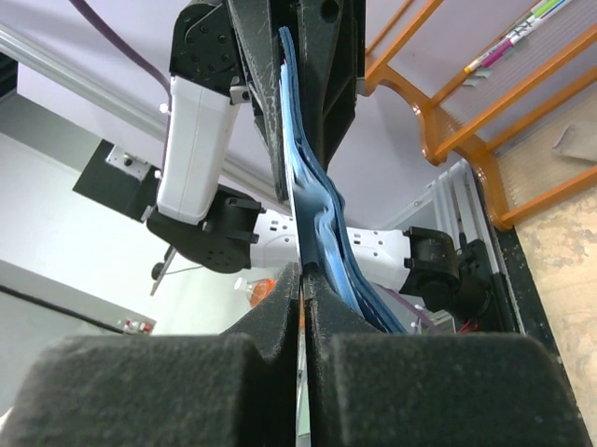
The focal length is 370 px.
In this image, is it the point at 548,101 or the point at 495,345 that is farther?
the point at 548,101

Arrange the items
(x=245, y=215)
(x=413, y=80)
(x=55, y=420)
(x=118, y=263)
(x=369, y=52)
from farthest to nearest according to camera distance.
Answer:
(x=118, y=263) > (x=413, y=80) > (x=369, y=52) > (x=245, y=215) > (x=55, y=420)

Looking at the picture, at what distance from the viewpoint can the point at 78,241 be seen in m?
2.574

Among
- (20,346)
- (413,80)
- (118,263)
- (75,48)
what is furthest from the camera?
(118,263)

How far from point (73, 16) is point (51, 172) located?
8.546 ft

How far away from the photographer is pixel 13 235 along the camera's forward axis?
2.376m

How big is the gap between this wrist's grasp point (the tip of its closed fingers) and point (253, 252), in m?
0.310

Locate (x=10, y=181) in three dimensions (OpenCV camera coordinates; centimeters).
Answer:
(-204.7, -33.0, 251.7)

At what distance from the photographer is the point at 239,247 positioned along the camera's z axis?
441 mm

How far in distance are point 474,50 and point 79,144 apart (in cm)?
315.1

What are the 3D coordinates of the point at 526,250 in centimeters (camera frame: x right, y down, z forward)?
(30.3, 3.1, 49.5)

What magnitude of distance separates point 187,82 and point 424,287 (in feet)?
1.140

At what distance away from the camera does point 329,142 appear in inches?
7.42

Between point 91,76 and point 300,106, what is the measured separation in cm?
66.5

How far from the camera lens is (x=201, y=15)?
0.826ft

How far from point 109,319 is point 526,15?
9.197ft

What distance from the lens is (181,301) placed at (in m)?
2.782

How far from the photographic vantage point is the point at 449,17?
1.660ft

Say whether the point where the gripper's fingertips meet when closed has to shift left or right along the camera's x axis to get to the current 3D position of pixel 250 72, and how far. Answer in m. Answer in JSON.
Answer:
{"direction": "left", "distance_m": 0.023}

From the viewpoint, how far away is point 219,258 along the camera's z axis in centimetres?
45.1

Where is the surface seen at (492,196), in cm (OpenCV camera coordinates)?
(28.1, -4.9, 54.6)

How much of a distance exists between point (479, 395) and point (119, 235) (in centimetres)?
307.6

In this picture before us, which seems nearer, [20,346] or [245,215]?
[245,215]

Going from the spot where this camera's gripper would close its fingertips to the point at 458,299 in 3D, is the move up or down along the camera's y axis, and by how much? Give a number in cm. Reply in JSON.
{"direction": "down", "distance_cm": 7.8}

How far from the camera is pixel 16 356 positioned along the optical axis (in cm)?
223.8

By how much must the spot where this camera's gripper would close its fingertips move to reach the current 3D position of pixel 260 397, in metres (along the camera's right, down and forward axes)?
(-0.004, 0.006, -0.103)

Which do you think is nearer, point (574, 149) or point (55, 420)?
point (55, 420)
